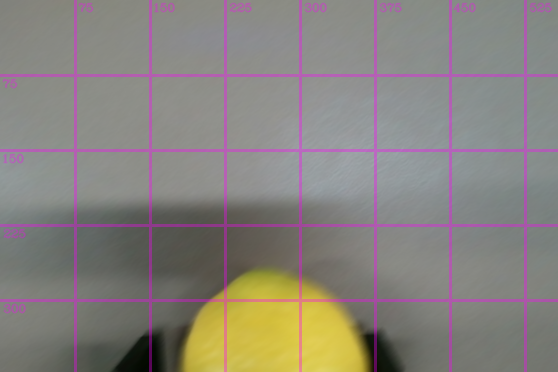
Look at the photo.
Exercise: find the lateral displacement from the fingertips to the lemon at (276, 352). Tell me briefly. About 7mm to the right.
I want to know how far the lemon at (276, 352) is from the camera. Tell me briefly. 108mm or so.
